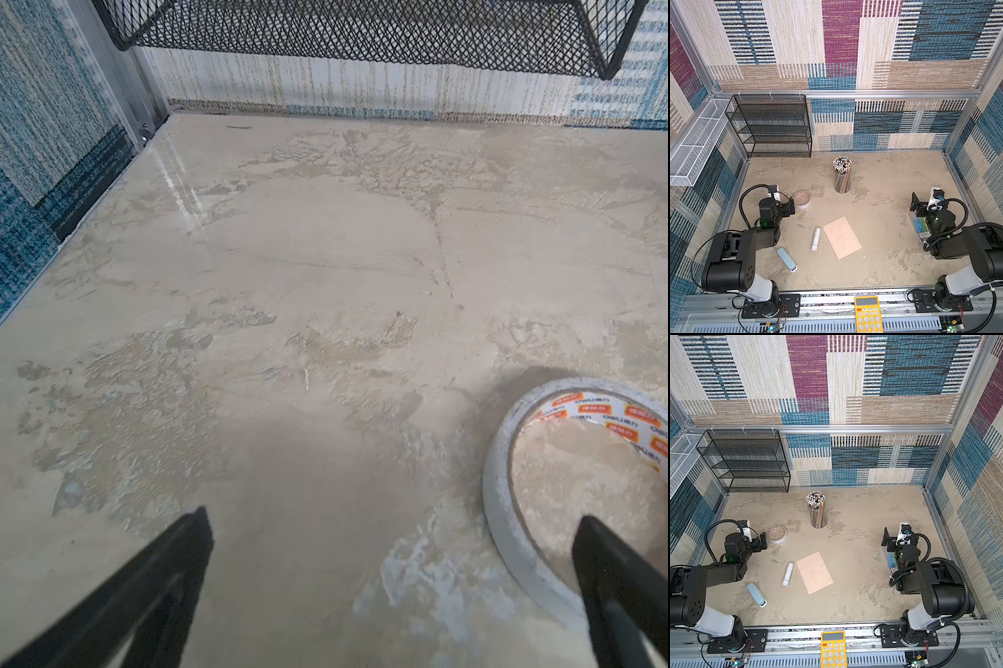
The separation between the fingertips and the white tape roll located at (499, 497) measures 0.064 m.
